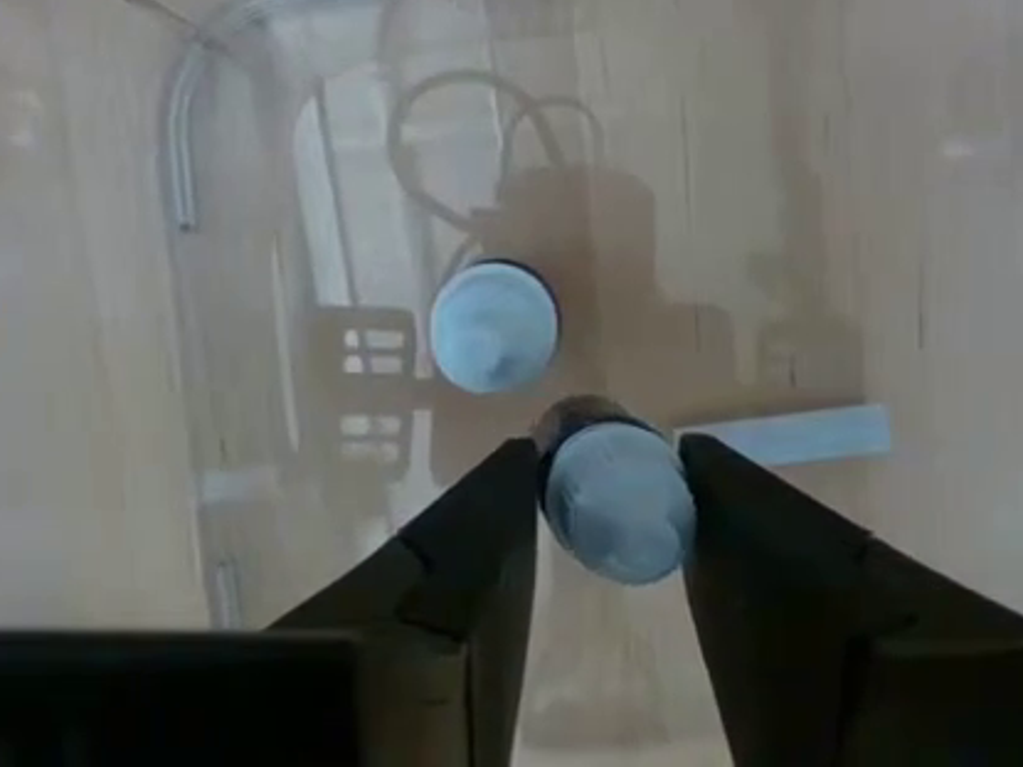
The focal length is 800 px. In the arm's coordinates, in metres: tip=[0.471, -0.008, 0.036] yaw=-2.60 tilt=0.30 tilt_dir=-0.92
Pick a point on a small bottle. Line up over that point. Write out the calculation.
Small bottle: at (615, 487)
Going straight down, the gripper lands at: (616, 470)
Offset right in the image ≈ -0.002 m
Offset up in the image ≈ 0.002 m
Image right, in the arm's axes = (cos(yaw), sin(yaw)) = (cos(-2.60), sin(-2.60)) = (-0.857, -0.516)
Image up, in the arm's axes = (-sin(yaw), cos(yaw)) = (0.516, -0.857)
Move = offset right × image right + offset up × image up = -0.002 × (-0.857, -0.516) + 0.002 × (0.516, -0.857) = (0.003, -0.001) m
Target = tip + move = (0.471, -0.008) + (0.003, -0.001) = (0.474, -0.009) m
Length of the move = √(0.003² + (-0.001)²) = 0.003 m
Lined up already (within 0.02 m)? 0.003 < 0.02, so yes
